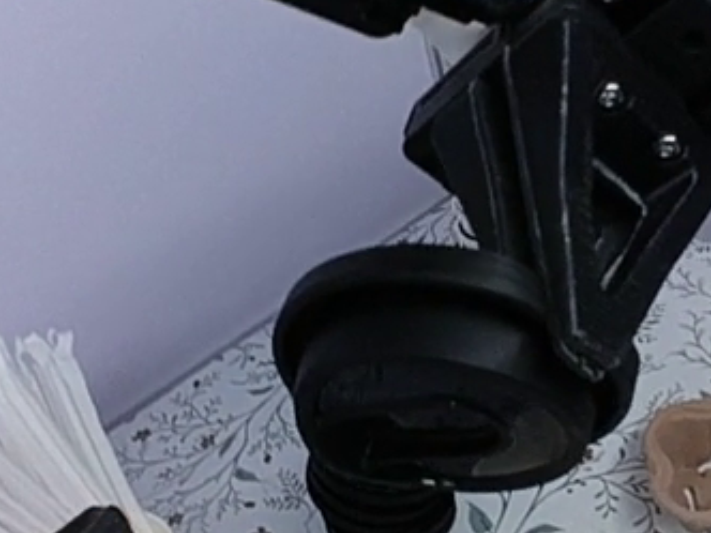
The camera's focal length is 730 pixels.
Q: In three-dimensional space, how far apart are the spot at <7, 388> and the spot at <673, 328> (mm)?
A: About 508 mm, straight-line.
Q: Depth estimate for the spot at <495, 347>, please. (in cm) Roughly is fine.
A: The spot at <495, 347> sits about 14 cm away.
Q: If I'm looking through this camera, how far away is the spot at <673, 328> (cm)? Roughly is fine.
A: It's roughly 58 cm from the lens.
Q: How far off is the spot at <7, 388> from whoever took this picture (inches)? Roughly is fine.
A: 14 in, roughly.
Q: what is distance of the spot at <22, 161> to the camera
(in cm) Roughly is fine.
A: About 60 cm.
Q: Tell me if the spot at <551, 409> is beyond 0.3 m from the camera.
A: No
